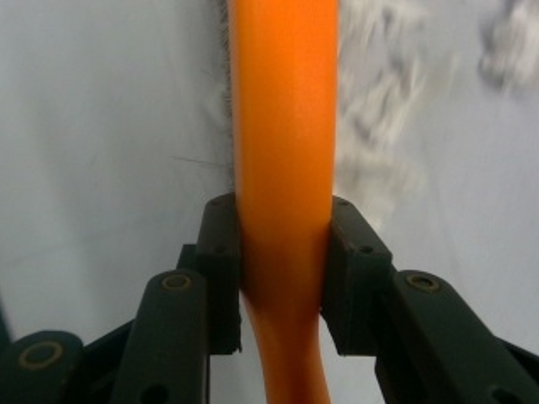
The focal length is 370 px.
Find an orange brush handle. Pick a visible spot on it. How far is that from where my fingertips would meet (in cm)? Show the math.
Where the fingertips would meet: at (272, 224), depth ≈ 11.2 cm
Orange brush handle: at (282, 39), depth ≈ 7.5 cm
Ahead = object depth − fingertip depth = 7.5 − 11.2 = -3.7 cm
Right of the fingertips ≈ -0.1 cm
Down from the fingertips ≈ -4.0 cm
Distance = √(ahead² + right² + down²) = √((-3.7)² + (-0.1)² + (-4.0)²) = 5.4 cm
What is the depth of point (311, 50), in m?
0.08
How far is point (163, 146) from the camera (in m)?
0.16
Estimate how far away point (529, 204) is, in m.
0.15
